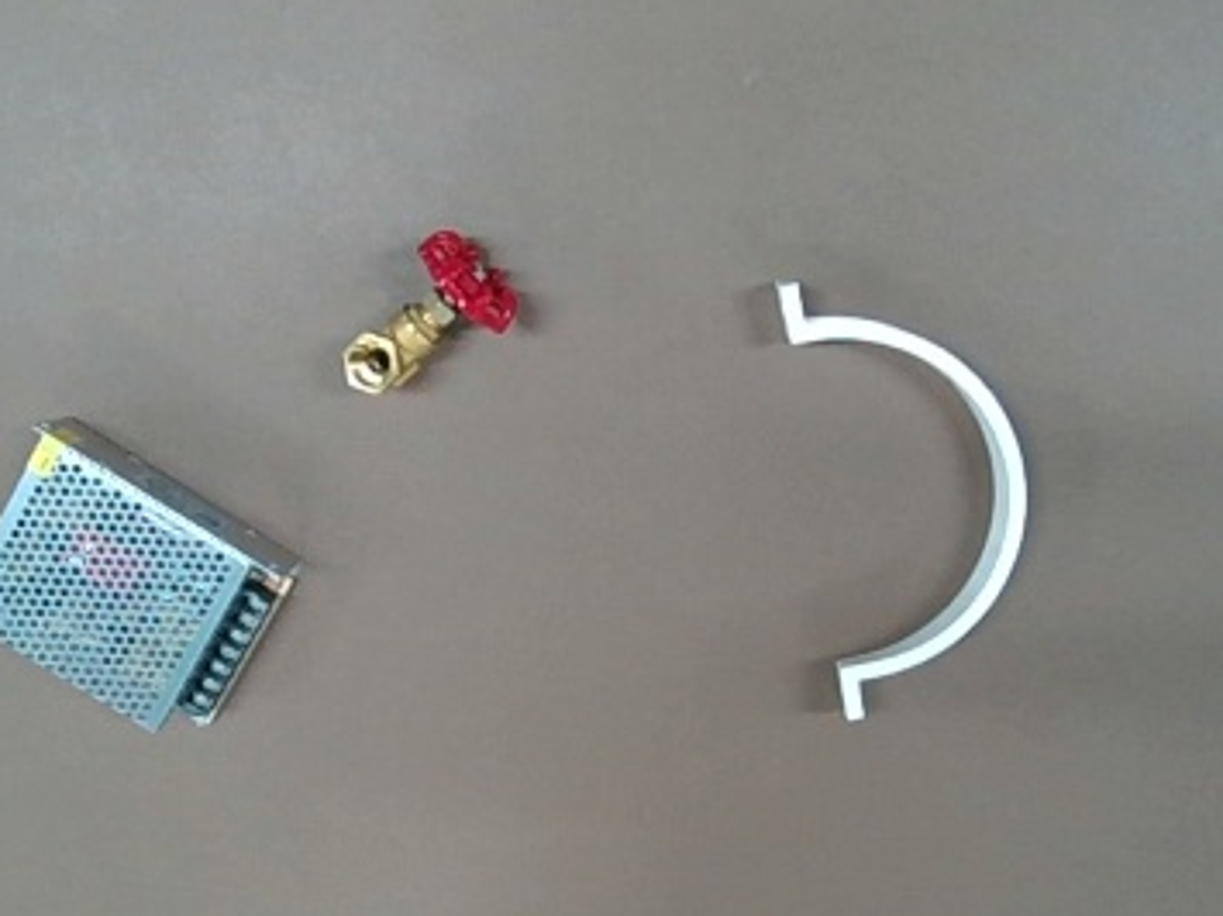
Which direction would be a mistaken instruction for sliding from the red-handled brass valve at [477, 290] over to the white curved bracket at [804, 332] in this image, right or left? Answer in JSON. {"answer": "left"}
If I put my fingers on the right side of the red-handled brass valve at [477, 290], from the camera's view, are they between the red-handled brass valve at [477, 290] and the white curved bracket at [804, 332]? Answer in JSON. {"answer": "yes"}
